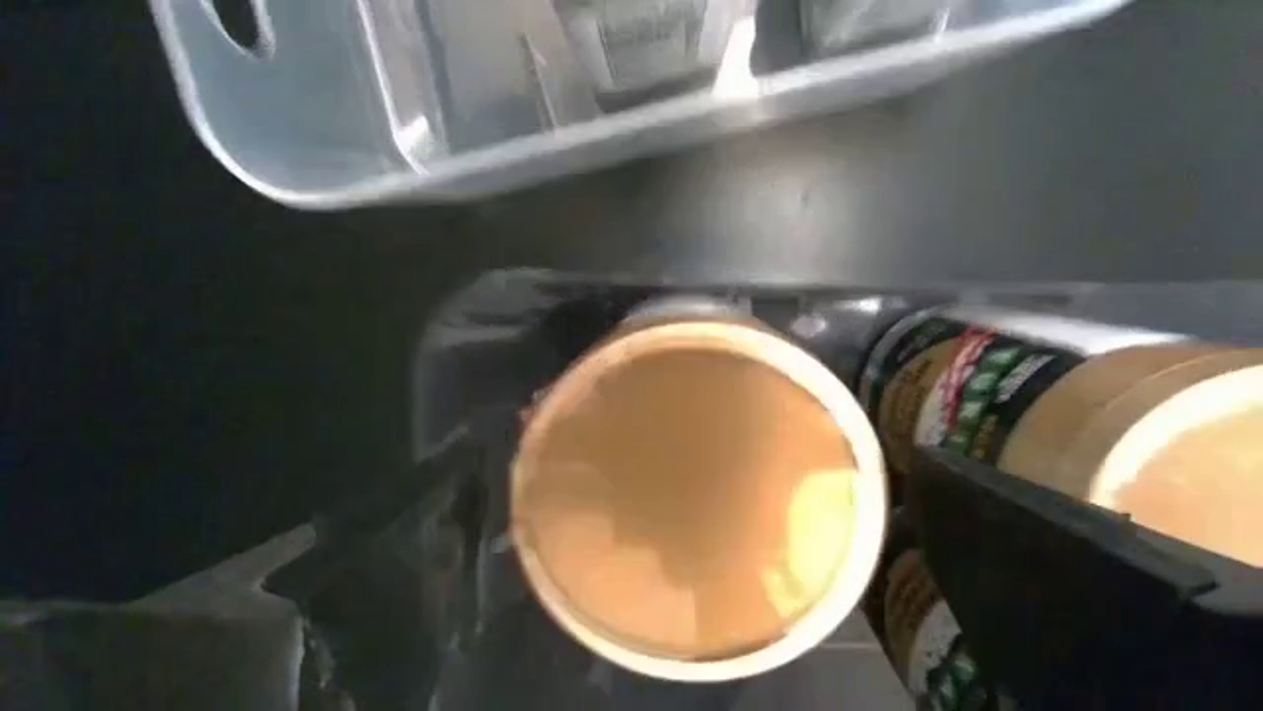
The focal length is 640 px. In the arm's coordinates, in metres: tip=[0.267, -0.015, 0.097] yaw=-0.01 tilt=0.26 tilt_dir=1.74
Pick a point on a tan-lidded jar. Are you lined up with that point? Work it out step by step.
Tan-lidded jar: pixel (689, 500)
Spot straight below the gripper: (699, 467)
Error right in the image ~ -0.003 m
Error up in the image ~ -0.001 m
Image right, in the arm's axes = (cos(yaw), sin(yaw)) = (cos(-0.01), sin(-0.01)) = (1.000, -0.010)
Image up, in the arm's axes = (-sin(yaw), cos(yaw)) = (0.010, 1.000)
Move = error right * image right + error up * image up = -0.003 * (1.000, -0.010) + (-0.001) * (0.010, 1.000) = (-0.003, -0.001) m
Goal = tip + move = (0.267, -0.015) + (-0.003, -0.001) = (0.264, -0.016) m
Length of the move = sqrt((-0.003)**2 + (-0.001)**2) = 0.003 m
Lined up (within 0.02 m)? 0.003 < 0.02, so yes
